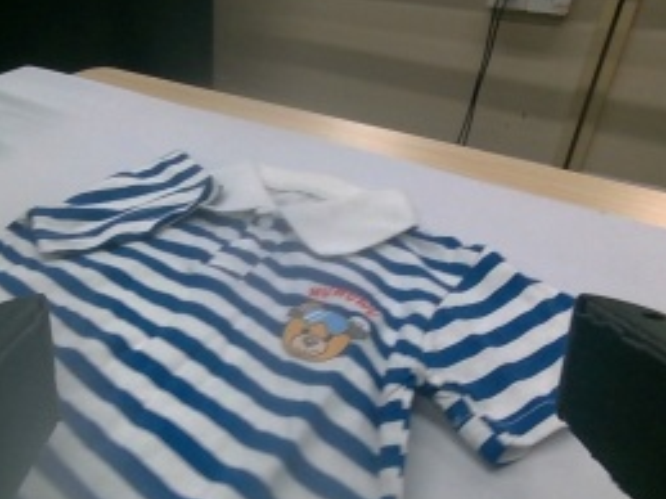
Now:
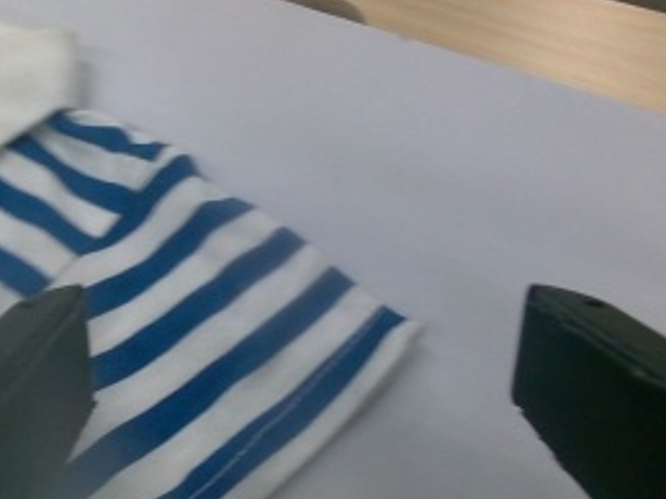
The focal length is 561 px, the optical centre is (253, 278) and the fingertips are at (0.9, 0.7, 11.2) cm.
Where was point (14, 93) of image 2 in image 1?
[389, 216]
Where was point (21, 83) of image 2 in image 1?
[392, 211]
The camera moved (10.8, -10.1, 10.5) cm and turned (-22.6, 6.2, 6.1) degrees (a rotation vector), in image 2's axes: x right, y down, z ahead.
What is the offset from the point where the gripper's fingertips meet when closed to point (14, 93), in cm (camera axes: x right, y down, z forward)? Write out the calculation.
Match in image 1: (389, 216)
Lens distortion: small
Corrected for the turn = (389, 216) rotated by (22.6, -6.2, -6.1) degrees = (319, -41)
Disparity in x = 319 − 14 = 305 px
Pixels from centre = 319 − 253 = 66 px
Depth = (focal length × move right − pixels from centre × move ahead) / disparity = (561 × 10.8 − 66 × 10.5) / 305 = (6058.8 − 693) / 305 = 5365.8 / 305 = 17.6 cm
Right of the camera = (x − centre x) × depth / focal length = (14 − 253) × 17.6 / 561 = -7.5 cm
Down from the camera = (y − centre y) × depth / focal length = (93 − 278) × 17.6 / 561 = -5.8 cm
From the fingertips = (right, down, depth) − fingertips = (-7.5, -5.8, 17.6) − (0.9, 0.7, 11.2) = (-8.4, -6.5, 6.4) cm
Would closing now pinch that exact spot? no
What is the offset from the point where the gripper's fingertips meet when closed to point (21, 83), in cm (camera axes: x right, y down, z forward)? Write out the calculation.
Match in image 1: (392, 211)
Lens distortion: small
Corrected for the turn = (392, 211) rotated by (22.6, -6.2, -6.1) degrees = (322, -47)
Disparity in x = 322 − 21 = 301 px
Pixels from centre = 322 − 253 = 69 px
Depth = (focal length × move right − pixels from centre × move ahead) / disparity = (561 × 10.8 − 69 × 10.5) / 301 = (6058.8 − 724.5) / 301 = 5334.3 / 301 = 17.7 cm
Right of the camera = (x − centre x) × depth / focal length = (21 − 253) × 17.7 / 561 = -7.3 cm
Down from the camera = (y − centre y) × depth / focal length = (83 − 278) × 17.7 / 561 = -6.2 cm
From the fingertips = (right, down, depth) − fingertips = (-7.3, -6.2, 17.7) − (0.9, 0.7, 11.2) = (-8.2, -6.9, 6.5) cm
Would closing now pinch that exact spot? no
